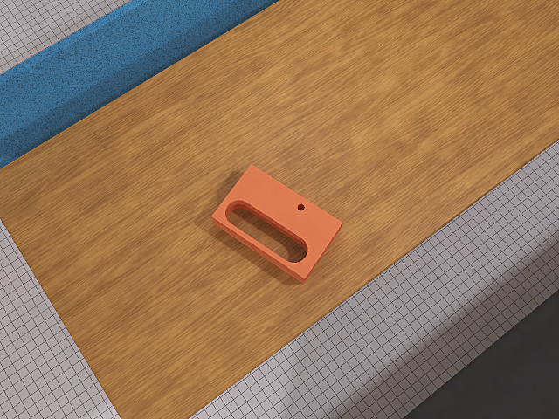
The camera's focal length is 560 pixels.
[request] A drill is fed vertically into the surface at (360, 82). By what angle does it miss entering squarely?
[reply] 0 deg
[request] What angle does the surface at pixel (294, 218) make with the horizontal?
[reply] 0 deg
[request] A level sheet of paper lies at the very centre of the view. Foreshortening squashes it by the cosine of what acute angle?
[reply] 19 deg
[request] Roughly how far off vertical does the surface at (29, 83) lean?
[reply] 0 deg
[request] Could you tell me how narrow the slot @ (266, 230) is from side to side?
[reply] 0.05 metres
